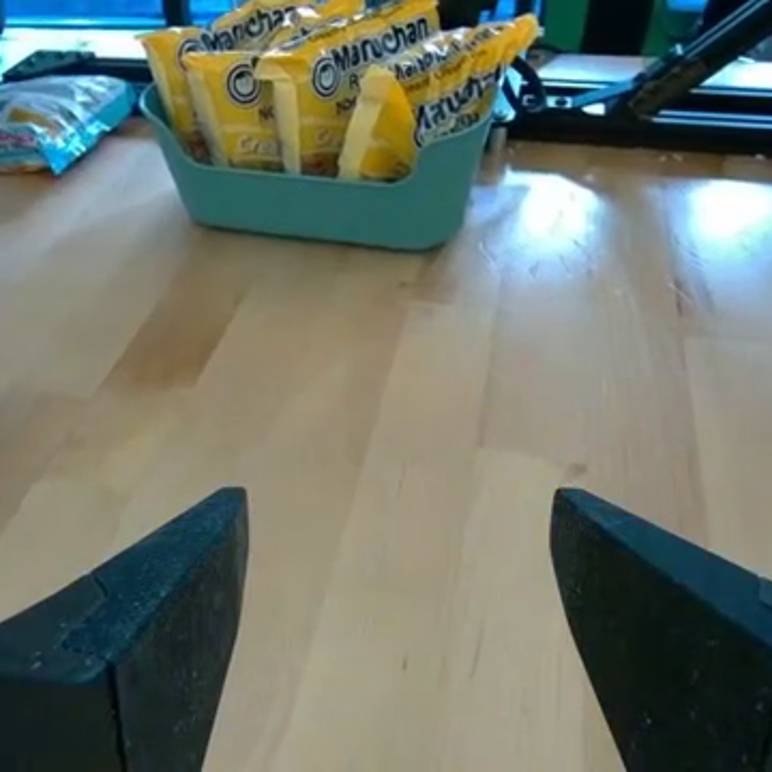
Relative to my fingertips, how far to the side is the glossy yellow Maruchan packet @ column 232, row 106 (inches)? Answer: Left: 2.6 in
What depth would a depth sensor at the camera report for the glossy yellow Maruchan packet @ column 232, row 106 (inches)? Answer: 15.3 in
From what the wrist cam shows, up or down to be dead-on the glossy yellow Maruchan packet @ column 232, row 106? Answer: Up
